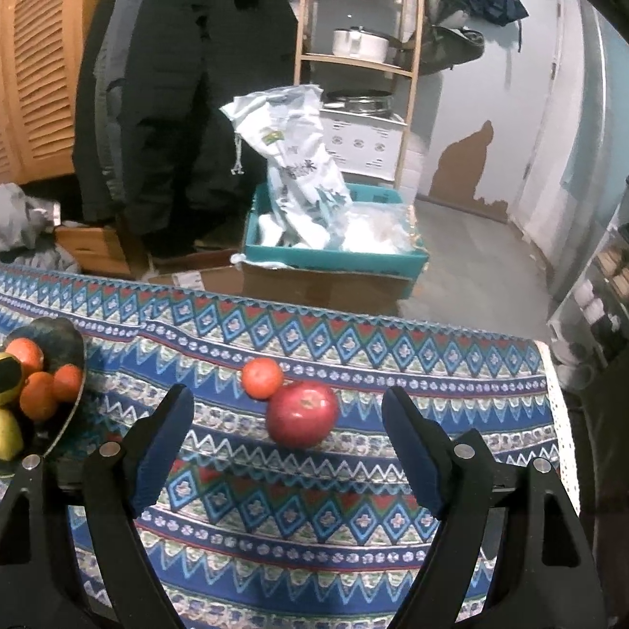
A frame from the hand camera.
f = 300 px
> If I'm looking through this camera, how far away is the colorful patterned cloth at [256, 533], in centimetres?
Approx. 22.5 centimetres
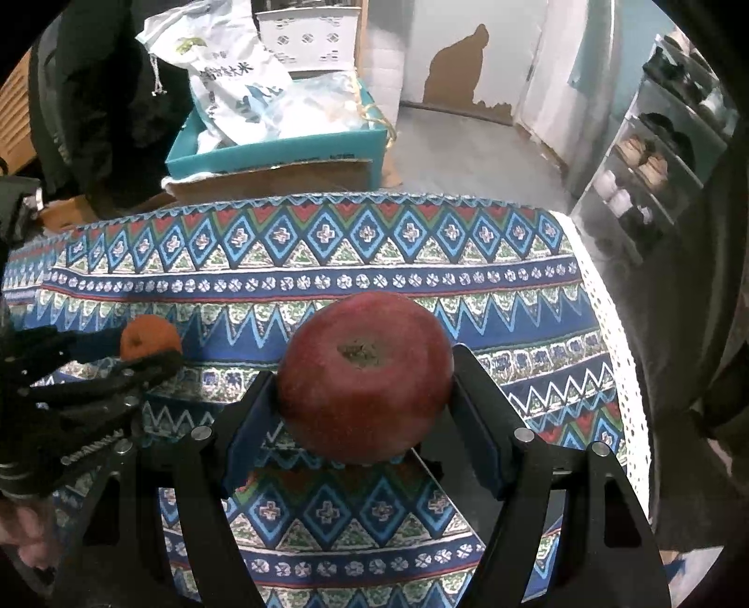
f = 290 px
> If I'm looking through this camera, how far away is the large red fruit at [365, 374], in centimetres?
Approx. 8.9 centimetres
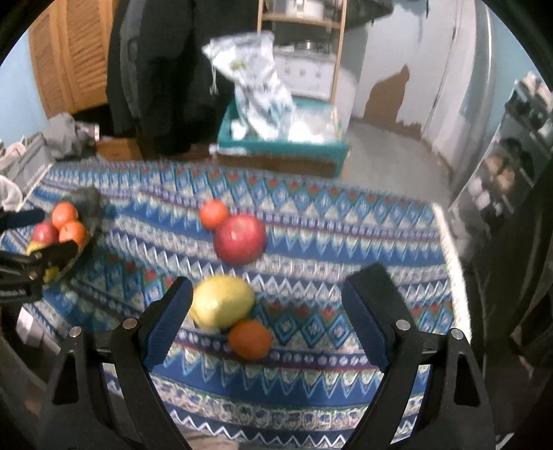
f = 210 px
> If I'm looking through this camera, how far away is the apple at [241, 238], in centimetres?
Approx. 26.2 centimetres
